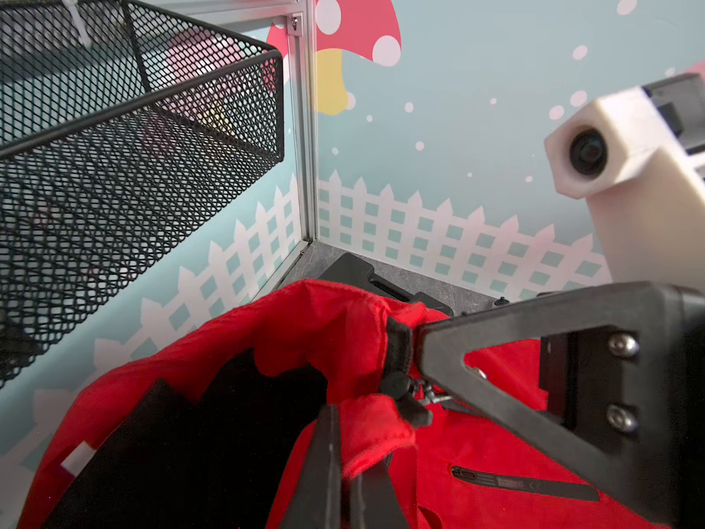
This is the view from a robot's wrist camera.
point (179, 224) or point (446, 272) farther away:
point (446, 272)
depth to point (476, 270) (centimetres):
64.6
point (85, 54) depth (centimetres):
21.8
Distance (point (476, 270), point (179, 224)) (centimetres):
59.8
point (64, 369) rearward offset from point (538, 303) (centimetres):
19.5
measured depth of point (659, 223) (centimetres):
11.8
